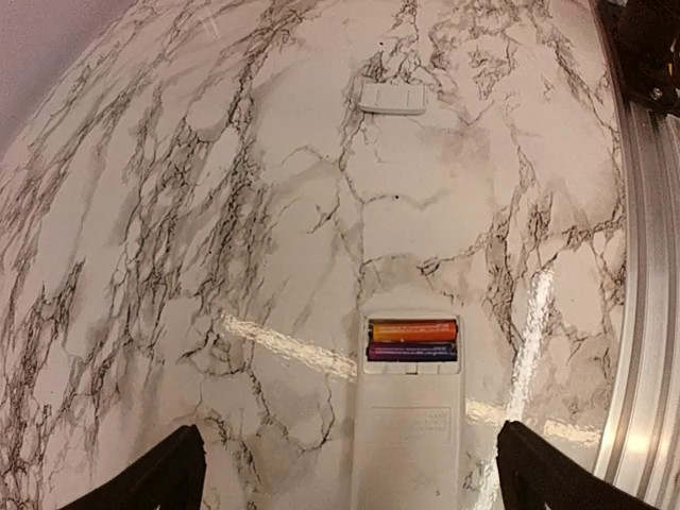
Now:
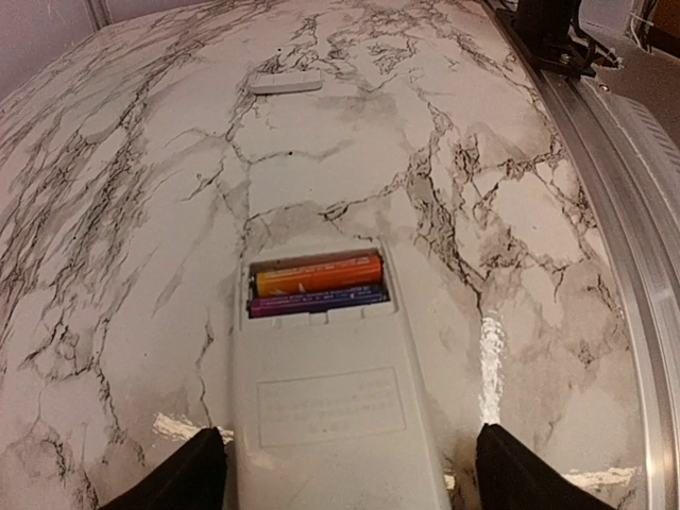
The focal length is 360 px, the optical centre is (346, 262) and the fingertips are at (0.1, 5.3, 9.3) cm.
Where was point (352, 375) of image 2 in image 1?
[426, 409]
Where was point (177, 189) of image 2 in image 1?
[301, 220]
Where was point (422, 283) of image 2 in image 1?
[480, 339]
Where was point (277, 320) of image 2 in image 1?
[385, 365]
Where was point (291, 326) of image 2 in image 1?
[394, 372]
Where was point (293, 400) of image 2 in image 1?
[390, 419]
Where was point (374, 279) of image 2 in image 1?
[449, 342]
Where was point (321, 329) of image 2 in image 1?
[412, 378]
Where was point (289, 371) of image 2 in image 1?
[390, 401]
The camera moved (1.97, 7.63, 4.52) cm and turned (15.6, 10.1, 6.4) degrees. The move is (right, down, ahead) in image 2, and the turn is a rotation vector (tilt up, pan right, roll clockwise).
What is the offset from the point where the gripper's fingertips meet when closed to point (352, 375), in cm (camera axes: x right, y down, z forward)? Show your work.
Match in image 1: (426, 409)
Lens distortion: too large to triangulate
Depth by eye: about 9.6 cm
Right of the camera = (x - centre x) * depth / focal length = (352 - 346) * 9.6 / 360 = 0.2 cm
Down from the camera = (y - centre y) * depth / focal length = (375 - 262) * 9.6 / 360 = 3.0 cm
Offset = (right, down, depth) - fingertips = (0.2, 3.0, 9.6) - (0.1, 5.3, 9.3) = (0.1, -2.3, 0.3) cm
Would closing now pinch that exact spot? no
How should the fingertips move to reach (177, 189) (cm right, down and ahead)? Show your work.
Match in image 1: (301, 220)
Lens distortion: large, but it has little effect on this depth
Without the rotation = (301, 220) rotated by (-15.6, -10.1, -6.4) degrees = (234, 328)
Disparity in y = 328 - 189 = 139 px
Pixels from centre = 328 - 262 = 66 px
Depth = (focal length * move down - pixels from centre * move ahead) / disparity = (360 * 7.63 - 66 * 4.52) / 139 = (2746.8 - 298.32) / 139 = 2448.48 / 139 = 17.6 cm
Right of the camera: about -9.0 cm
Down from the camera: about -3.9 cm
Offset = (right, down, depth) - fingertips = (-9.0, -3.9, 17.6) - (0.1, 5.3, 9.3) = (-9.1, -9.2, 8.3) cm
Would closing now pinch that exact spot? no
